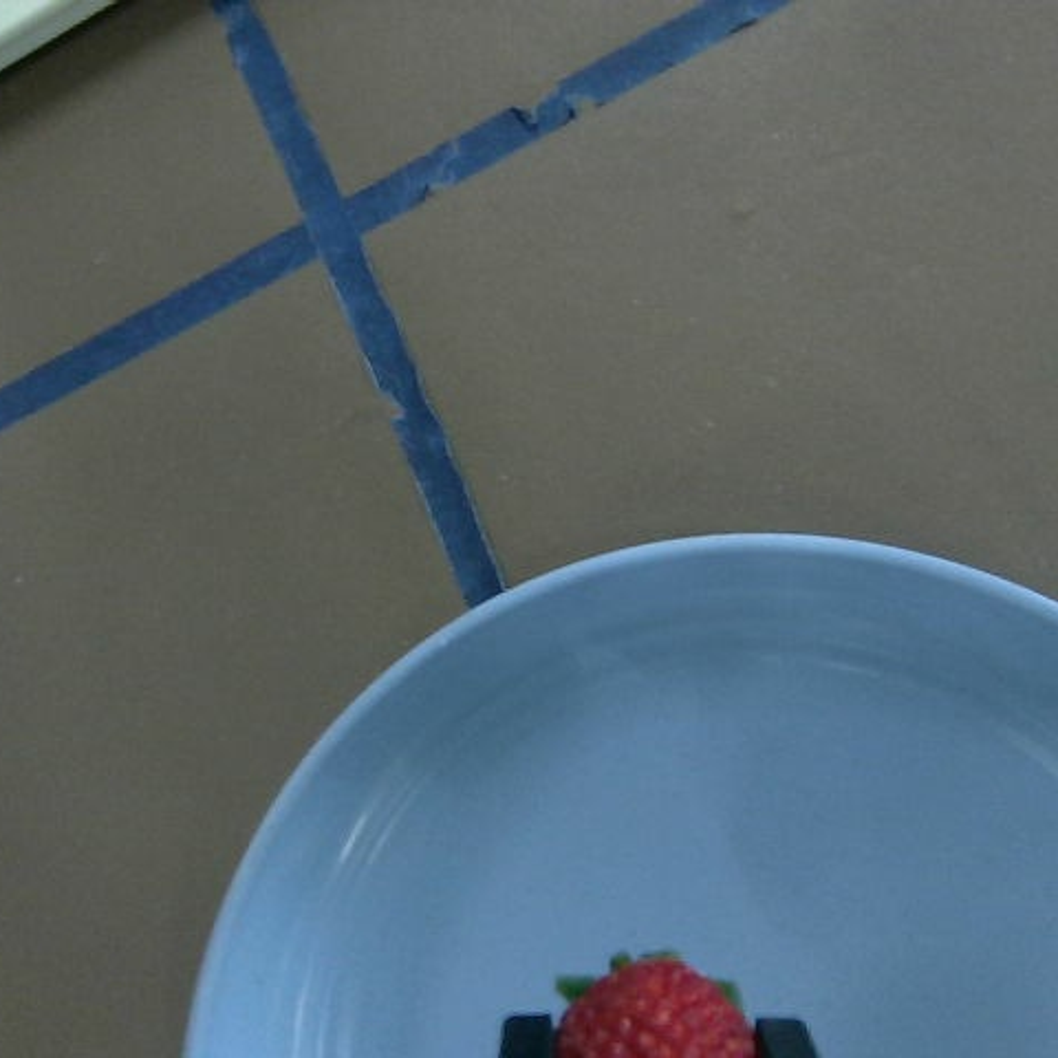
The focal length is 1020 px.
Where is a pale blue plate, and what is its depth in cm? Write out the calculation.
Position in the image: (847, 772)
Endpoints: (729, 536), (729, 977)
Size in pixels = 977 - 536 = 441 px
True size ~ 8.0 cm
Depth = focal length * true size / size in pixels = 1020 * 8.0 / 441 = 18.5 cm
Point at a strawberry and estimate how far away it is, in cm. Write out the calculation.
Position in the image: (651, 1008)
Endpoints: (569, 1005), (737, 1005)
Size in pixels = 737 - 569 = 168 px
True size ~ 2.4 cm
Depth = focal length * true size / size in pixels = 1020 * 2.4 / 168 = 14.6 cm
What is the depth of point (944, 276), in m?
0.196
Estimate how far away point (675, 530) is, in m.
0.200
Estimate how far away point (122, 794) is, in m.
0.217
